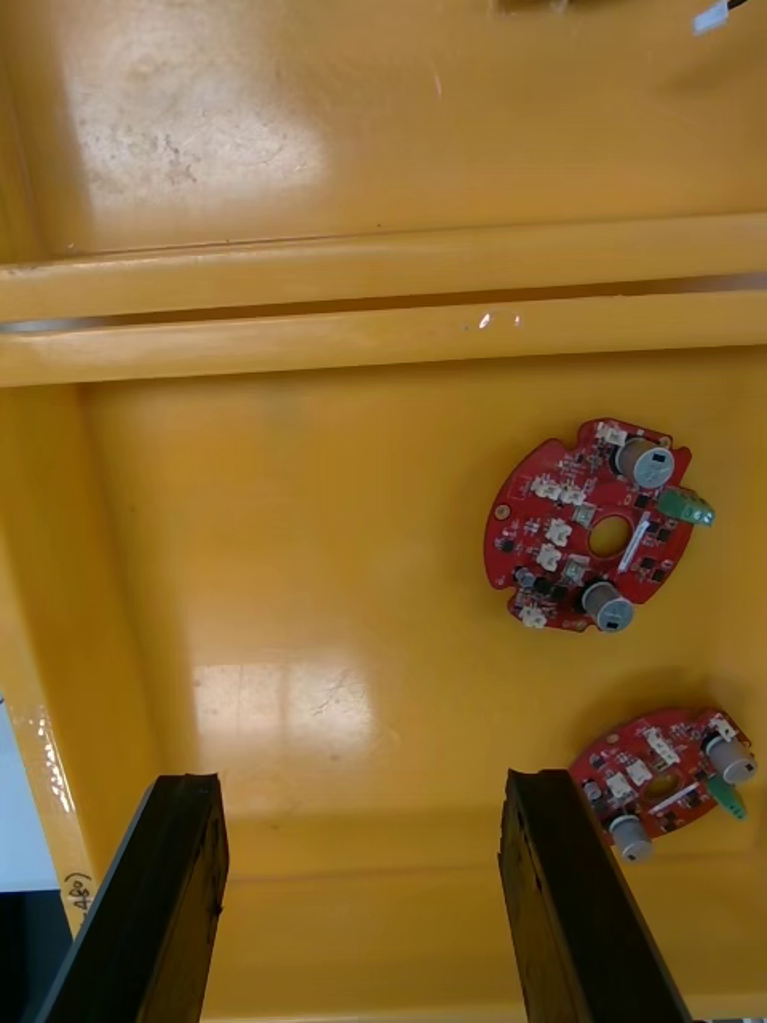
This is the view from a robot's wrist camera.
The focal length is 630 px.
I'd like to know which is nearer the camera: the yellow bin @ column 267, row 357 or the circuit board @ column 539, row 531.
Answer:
The yellow bin
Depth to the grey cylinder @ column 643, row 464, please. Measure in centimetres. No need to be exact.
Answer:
23 cm
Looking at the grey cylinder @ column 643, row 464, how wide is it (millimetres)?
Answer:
21 mm
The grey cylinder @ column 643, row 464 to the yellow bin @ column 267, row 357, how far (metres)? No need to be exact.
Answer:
0.14 m
